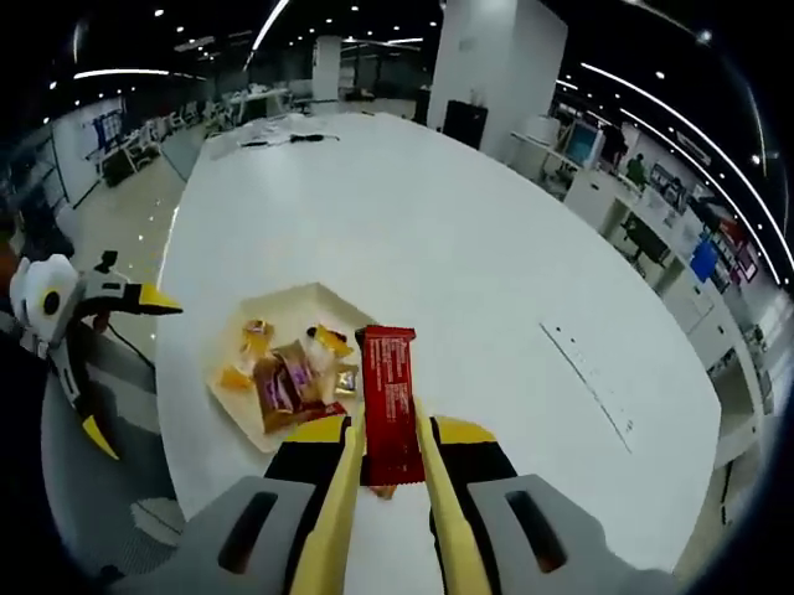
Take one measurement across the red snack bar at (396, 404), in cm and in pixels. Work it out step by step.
True size ~ 2.5 cm
Edges: (365, 406), (414, 404)
Size in the image = sqrt((414 - 365)**2 + (406 - 404)**2) = 49 px
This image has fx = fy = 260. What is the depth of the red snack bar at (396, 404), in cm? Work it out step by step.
Distance from the camera = focal length * true size / size in the image = 260 * 2.5 / 49 = 13.3 cm
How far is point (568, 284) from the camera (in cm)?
46.5
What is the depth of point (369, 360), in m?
0.144
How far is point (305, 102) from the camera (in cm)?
411.0
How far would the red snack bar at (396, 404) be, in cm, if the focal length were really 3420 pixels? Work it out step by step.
Distance from the camera = focal length * true size / size in the image = 3420 * 2.5 / 49 = 174.5 cm
